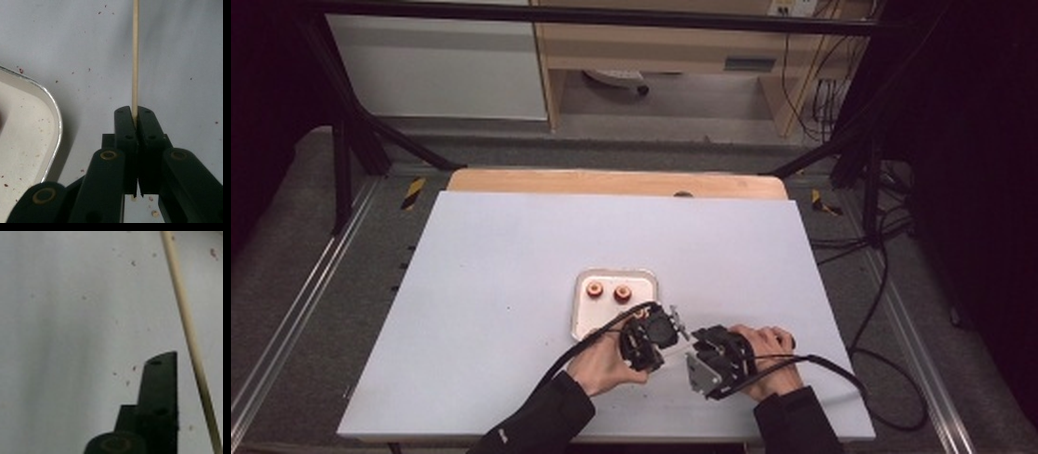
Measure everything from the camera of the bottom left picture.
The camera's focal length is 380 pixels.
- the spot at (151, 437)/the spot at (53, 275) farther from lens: the spot at (53, 275)
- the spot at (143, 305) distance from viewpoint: 14.9 centimeters
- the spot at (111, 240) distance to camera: 13.8 centimeters
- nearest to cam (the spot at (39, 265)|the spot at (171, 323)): the spot at (39, 265)
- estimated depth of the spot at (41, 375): 12.7 centimeters
